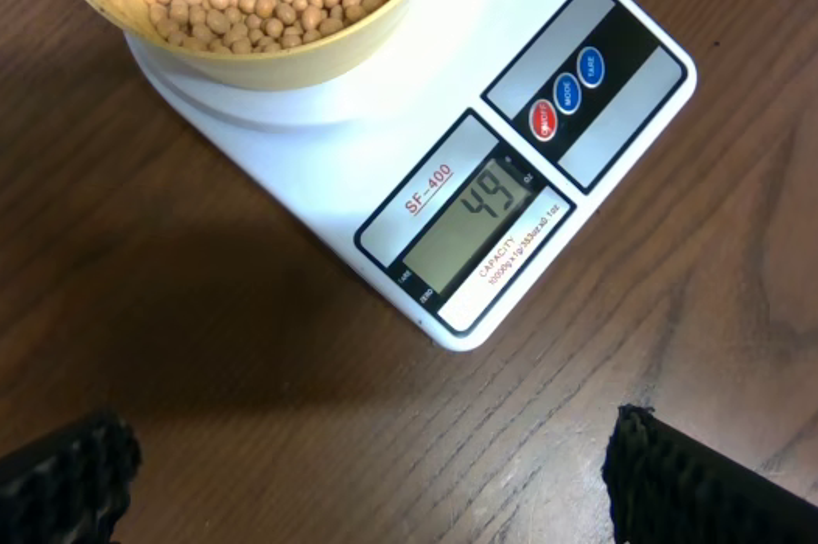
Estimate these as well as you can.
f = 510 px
the blue button seen at <591, 64> position wrt fingertips ... Right: 83 mm / up: 56 mm / forward: 135 mm
the white digital scale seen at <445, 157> position wrt fingertips ... Right: 26 mm / up: 27 mm / forward: 110 mm
delta to the red button seen at <543, 111> (gripper frame) ... Right: 63 mm / up: 41 mm / forward: 124 mm
TCP delta to the display ... Right: 42 mm / up: 13 mm / forward: 104 mm
